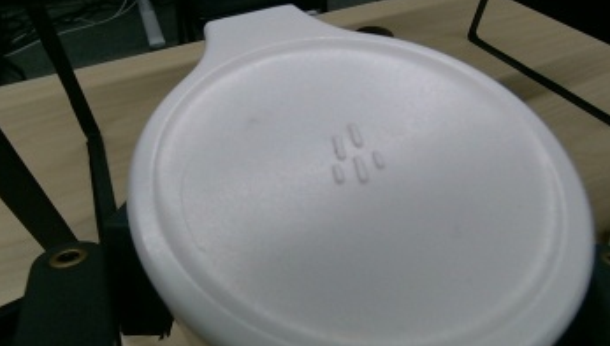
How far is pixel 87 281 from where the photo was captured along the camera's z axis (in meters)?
0.066

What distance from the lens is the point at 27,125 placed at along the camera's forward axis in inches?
12.72

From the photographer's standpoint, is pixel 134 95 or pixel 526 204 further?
pixel 134 95

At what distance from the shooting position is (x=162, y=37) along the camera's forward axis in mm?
1720

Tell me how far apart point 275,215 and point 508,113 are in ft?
0.181

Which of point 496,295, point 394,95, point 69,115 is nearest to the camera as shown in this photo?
point 496,295

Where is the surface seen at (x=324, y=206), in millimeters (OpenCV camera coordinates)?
(3, 6, 70)

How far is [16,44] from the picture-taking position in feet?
5.690

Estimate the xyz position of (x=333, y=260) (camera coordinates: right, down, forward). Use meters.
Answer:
(0.005, 0.015, 0.065)

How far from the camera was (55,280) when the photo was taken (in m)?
0.066

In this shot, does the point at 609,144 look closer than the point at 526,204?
No

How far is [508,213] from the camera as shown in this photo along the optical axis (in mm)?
72

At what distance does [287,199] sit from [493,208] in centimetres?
3.8

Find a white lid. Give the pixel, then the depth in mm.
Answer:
[359, 208], 70 mm

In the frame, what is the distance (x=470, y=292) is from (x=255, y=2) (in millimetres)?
1138

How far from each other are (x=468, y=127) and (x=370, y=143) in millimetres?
21

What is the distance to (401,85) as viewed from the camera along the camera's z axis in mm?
86

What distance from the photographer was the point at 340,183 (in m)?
0.073
